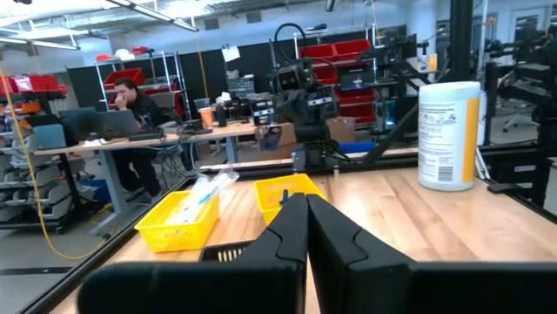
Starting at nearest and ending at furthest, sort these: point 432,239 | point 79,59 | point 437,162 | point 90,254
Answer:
point 432,239 → point 90,254 → point 437,162 → point 79,59

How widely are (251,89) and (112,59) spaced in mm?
2329

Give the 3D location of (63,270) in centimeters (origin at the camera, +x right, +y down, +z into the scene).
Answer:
(-153.7, 78.4, 196.9)

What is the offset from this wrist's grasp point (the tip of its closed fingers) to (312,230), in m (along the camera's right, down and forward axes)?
(0.000, 0.003, -0.021)

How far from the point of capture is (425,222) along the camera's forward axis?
18.62 inches

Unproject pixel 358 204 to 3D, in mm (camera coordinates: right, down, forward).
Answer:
(156, 90, 567)

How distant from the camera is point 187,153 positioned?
3431mm

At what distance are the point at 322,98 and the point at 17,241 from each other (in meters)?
3.191

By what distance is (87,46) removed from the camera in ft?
15.205

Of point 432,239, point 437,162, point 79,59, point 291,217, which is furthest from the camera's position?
point 79,59

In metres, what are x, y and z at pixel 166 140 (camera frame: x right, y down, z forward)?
(-0.850, -0.139, 2.095)

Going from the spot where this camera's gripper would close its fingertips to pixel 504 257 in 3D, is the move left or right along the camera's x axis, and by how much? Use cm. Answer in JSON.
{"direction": "right", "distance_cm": 28.5}

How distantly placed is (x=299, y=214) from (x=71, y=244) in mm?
2921

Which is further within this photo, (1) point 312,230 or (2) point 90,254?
(2) point 90,254

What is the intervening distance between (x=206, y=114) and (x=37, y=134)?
1368 mm

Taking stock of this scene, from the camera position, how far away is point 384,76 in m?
3.864

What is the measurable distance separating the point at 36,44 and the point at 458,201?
5966mm

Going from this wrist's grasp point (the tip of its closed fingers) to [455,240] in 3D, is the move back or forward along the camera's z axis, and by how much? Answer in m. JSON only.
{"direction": "forward", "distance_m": 0.306}

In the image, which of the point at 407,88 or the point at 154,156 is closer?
the point at 154,156

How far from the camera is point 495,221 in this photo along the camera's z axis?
0.451 metres

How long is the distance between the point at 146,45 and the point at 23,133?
292.5cm

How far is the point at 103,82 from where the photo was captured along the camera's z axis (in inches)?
183.62

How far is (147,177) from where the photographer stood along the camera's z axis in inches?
119.28

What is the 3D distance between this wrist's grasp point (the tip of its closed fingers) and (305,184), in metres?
0.490

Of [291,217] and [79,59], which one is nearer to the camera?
[291,217]

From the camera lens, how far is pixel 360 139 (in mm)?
4170

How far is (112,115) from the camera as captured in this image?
236.9 cm
